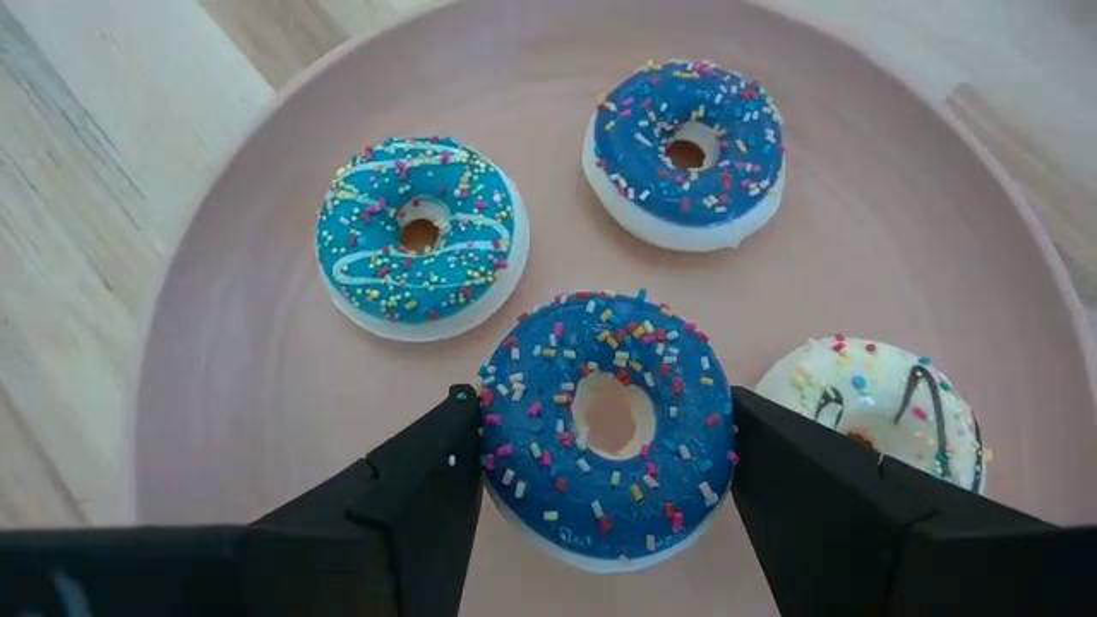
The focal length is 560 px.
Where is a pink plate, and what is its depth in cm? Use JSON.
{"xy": [225, 345], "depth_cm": 11.2}
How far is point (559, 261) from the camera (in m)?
0.132
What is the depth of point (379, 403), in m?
0.123
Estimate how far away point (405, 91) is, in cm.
12.8
